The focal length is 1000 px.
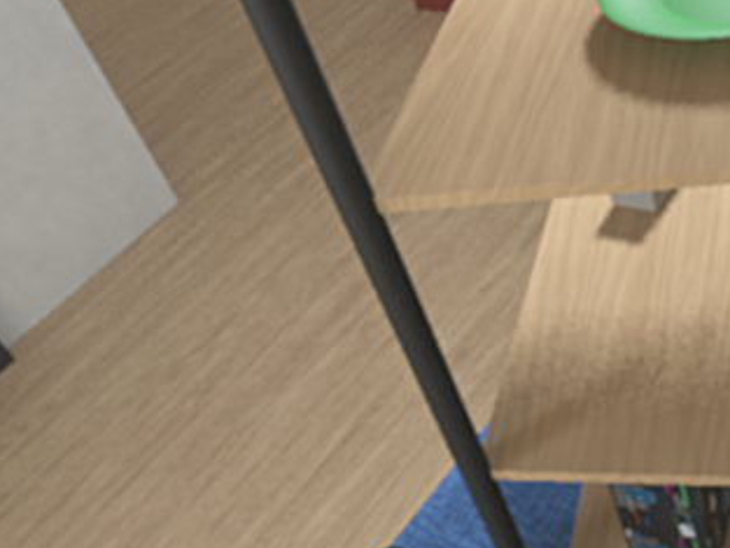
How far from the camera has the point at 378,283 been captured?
20.46 inches

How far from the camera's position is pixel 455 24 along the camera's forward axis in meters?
0.610

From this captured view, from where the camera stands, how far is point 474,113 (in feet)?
1.719

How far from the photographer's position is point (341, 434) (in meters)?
2.022

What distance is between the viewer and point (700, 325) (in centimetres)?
65.1
